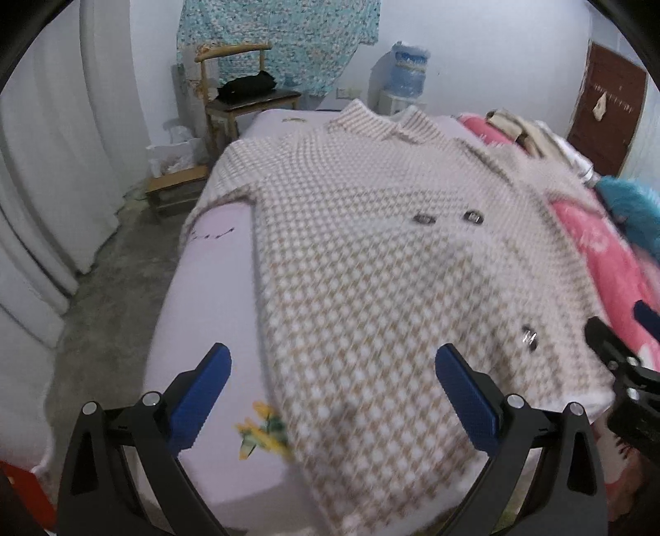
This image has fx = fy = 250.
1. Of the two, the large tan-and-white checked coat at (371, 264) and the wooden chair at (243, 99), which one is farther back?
The wooden chair
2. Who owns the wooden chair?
I can't tell from the photo who owns the chair.
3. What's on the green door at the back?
The door is brown, not green.
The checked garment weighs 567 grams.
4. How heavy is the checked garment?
567 grams
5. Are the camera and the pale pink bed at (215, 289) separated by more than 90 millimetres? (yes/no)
Yes
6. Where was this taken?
It looks like a bedroom with a garment spread out on a bed.
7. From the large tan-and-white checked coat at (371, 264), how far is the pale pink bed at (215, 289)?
141 millimetres
